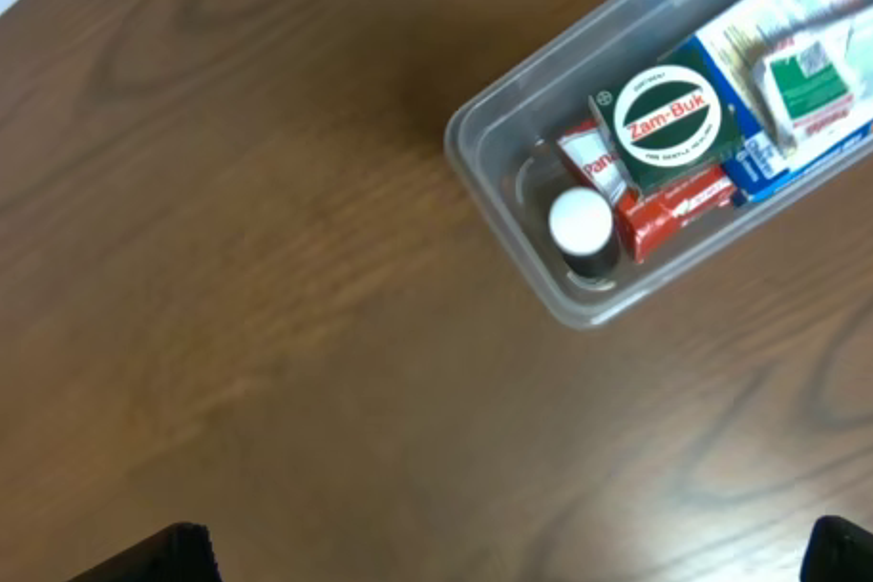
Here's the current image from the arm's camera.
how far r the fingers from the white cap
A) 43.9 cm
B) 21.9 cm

B

